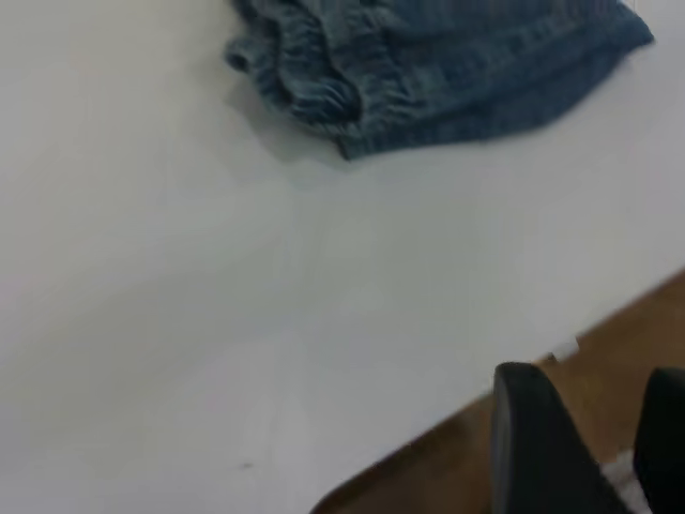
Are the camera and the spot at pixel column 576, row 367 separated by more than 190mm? yes
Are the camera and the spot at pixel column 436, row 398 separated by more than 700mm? no
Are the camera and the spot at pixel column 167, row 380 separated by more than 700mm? no
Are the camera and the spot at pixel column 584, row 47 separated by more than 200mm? yes
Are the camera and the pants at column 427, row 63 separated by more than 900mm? no
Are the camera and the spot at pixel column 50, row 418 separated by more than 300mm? yes
